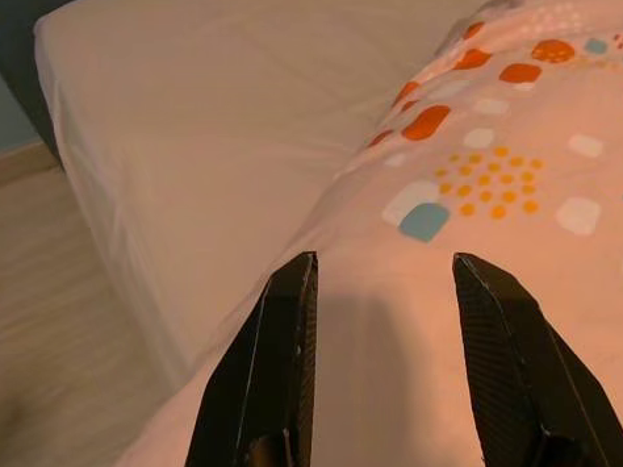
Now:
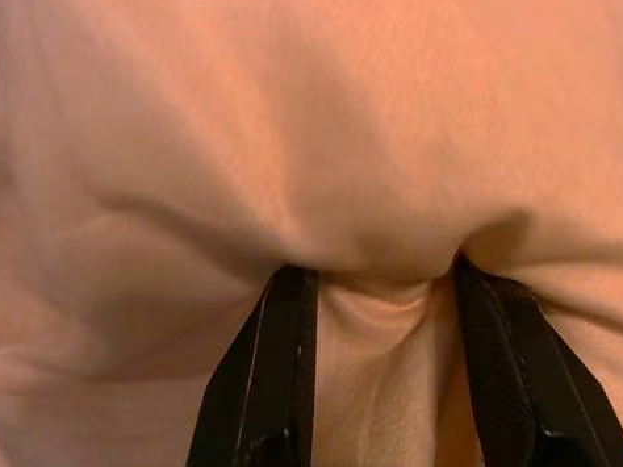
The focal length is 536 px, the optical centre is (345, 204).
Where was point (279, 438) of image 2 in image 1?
on the gripper
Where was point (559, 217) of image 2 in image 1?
out of view
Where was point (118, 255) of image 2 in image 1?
out of view
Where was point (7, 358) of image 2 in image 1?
out of view
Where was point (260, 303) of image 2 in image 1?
on the gripper
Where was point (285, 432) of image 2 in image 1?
on the gripper
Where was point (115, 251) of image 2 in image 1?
out of view
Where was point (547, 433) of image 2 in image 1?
on the gripper
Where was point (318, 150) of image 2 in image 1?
out of view
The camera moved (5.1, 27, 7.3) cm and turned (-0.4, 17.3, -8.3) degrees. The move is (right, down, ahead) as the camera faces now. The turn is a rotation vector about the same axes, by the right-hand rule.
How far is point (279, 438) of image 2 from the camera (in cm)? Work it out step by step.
In image 1: it moves with the camera, so can't triangulate
Depth ≈ 6.9 cm
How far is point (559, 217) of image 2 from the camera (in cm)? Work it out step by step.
In image 1: out of view, so can't triangulate
Depth ≈ 8.6 cm
